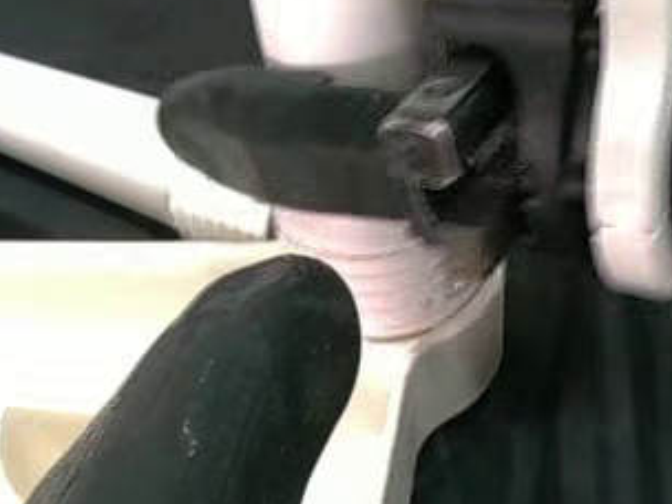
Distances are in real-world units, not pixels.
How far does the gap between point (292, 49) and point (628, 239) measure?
67 mm

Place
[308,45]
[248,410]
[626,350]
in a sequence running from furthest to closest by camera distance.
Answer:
[626,350] → [308,45] → [248,410]

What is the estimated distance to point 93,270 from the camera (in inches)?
8.98

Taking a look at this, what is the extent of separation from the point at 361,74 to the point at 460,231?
0.032 metres

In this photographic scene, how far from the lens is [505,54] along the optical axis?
134 mm

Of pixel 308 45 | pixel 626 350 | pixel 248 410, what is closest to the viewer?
pixel 248 410

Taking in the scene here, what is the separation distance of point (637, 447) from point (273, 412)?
0.172 m

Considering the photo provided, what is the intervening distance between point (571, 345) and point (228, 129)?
4.83 inches

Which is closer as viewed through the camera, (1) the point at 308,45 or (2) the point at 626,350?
(1) the point at 308,45

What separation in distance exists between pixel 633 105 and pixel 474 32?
0.028 m

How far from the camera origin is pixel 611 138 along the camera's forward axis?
127 millimetres

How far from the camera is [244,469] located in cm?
6.8

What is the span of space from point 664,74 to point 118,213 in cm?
21.0

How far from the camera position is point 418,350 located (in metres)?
0.204

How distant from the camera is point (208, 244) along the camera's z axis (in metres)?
0.224

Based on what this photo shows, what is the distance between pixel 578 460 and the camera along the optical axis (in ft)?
0.725

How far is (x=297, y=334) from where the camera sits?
0.278 feet

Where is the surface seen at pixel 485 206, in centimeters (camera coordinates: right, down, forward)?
(2.5, -0.8, 14.7)

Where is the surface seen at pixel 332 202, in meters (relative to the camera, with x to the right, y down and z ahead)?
(0.000, -0.009, 0.161)

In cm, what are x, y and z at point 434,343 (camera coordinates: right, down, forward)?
(2.3, 2.1, 20.7)

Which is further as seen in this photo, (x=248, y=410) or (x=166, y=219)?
(x=166, y=219)

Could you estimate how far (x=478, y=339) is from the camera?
21.9 cm

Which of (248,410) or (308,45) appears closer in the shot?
(248,410)
